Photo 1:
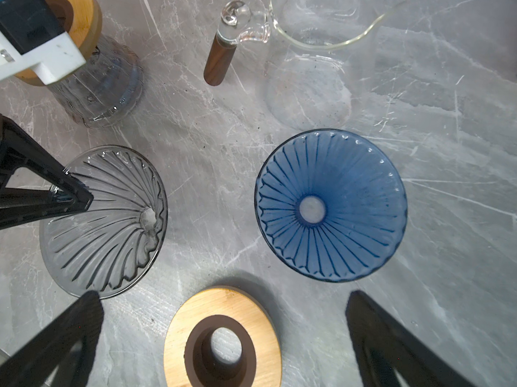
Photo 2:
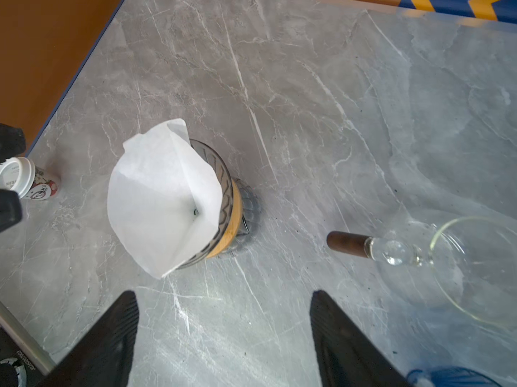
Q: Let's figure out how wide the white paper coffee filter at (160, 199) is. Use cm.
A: 9.1cm
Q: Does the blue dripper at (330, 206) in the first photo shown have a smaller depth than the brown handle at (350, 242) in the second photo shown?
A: yes
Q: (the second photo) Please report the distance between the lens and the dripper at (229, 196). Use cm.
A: 19.9cm
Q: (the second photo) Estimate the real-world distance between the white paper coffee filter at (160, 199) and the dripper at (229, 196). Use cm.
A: 7.6cm
